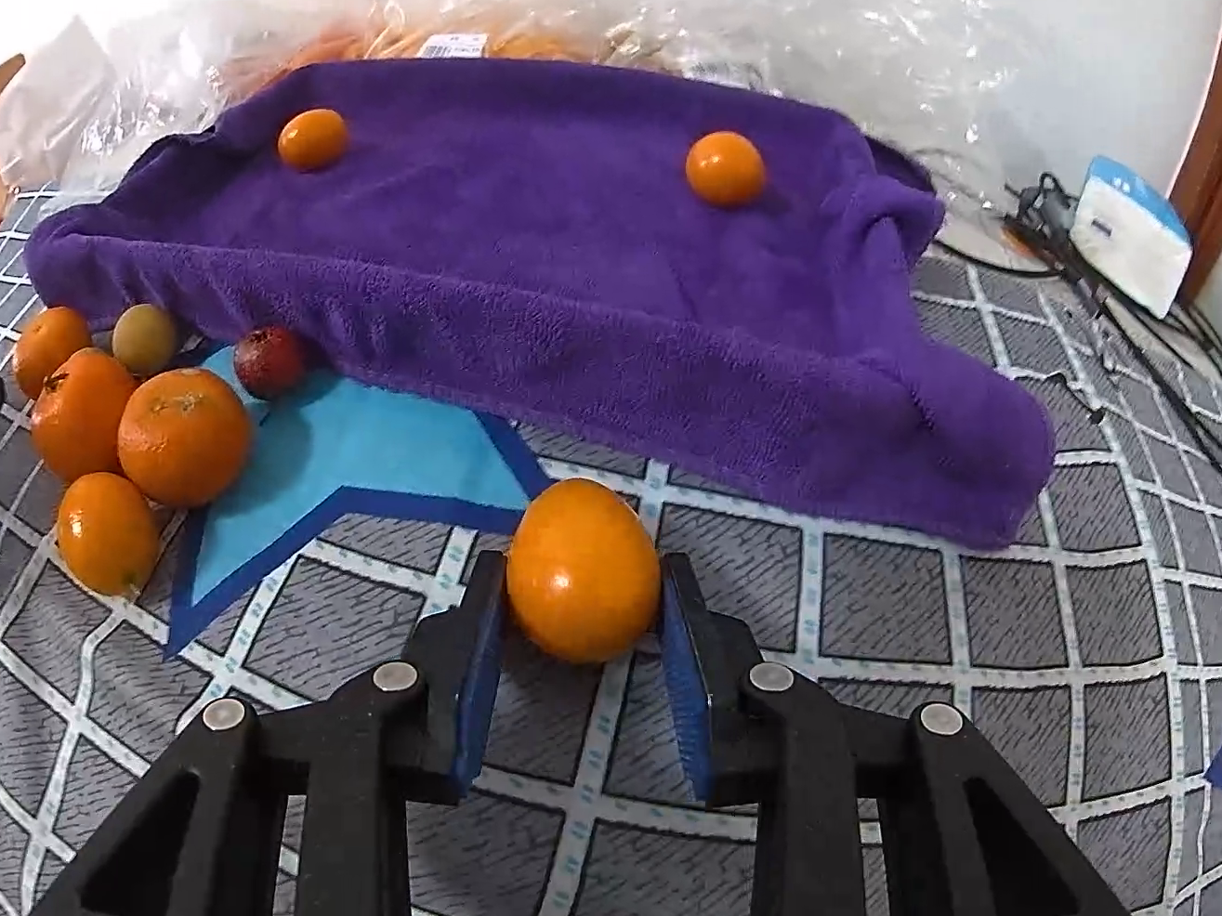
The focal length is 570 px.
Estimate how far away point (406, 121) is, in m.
0.278
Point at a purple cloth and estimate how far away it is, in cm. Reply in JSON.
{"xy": [506, 245], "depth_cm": 20.1}
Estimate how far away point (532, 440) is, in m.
0.152
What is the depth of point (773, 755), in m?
0.065
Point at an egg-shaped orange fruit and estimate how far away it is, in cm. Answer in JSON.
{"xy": [584, 564], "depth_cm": 10.1}
